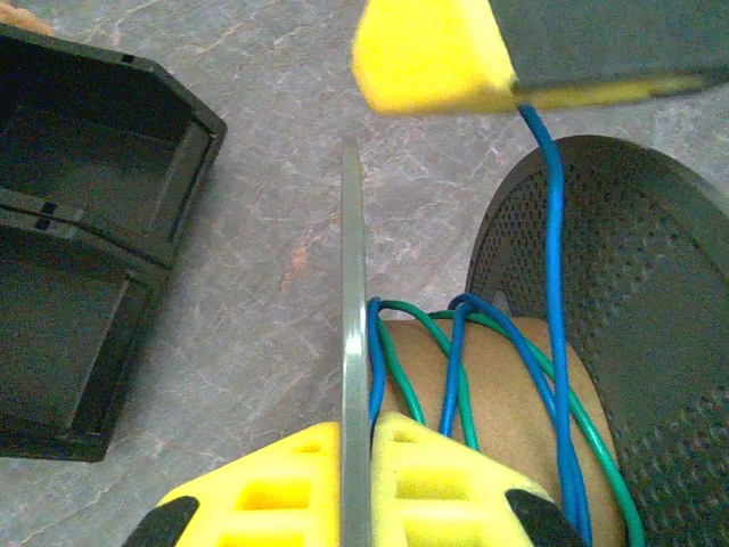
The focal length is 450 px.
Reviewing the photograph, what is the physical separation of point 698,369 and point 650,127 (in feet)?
1.357

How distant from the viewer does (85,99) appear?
0.327 meters

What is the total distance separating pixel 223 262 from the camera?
0.331 metres

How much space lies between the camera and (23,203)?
9.72 inches

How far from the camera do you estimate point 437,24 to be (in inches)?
2.95

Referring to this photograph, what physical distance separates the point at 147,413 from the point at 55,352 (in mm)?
74

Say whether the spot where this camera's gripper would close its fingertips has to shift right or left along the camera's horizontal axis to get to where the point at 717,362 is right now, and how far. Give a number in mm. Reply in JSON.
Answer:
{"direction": "right", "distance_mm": 74}

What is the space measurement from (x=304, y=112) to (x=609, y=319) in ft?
1.055

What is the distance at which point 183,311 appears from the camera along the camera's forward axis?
317 mm

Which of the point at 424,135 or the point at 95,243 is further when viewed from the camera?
the point at 424,135

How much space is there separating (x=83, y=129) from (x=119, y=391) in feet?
0.710

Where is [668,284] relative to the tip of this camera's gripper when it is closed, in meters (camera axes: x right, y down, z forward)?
(0.071, -0.032, 0.011)

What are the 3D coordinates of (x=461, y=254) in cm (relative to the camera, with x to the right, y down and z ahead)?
(8.1, -1.6, 35.5)

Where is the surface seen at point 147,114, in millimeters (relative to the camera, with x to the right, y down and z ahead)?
(-157, -119, 330)

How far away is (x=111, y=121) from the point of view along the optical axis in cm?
34.7

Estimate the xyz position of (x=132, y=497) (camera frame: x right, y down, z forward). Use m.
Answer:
(-0.141, 0.139, 0.276)

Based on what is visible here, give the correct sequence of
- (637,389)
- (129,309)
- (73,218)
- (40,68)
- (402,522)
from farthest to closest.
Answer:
(40,68)
(129,309)
(73,218)
(637,389)
(402,522)

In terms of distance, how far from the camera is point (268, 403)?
0.303m

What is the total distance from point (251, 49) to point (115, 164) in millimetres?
157

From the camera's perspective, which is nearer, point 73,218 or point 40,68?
point 73,218

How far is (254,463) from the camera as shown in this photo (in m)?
0.072

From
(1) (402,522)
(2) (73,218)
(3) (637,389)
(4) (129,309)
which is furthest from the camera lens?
(4) (129,309)

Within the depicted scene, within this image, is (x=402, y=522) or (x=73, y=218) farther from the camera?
(x=73, y=218)

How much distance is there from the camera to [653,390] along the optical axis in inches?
4.31

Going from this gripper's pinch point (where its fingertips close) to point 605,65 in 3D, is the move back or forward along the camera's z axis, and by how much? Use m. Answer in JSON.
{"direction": "back", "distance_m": 0.025}

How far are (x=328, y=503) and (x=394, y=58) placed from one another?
0.079m

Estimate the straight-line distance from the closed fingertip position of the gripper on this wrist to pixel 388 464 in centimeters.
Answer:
2.4
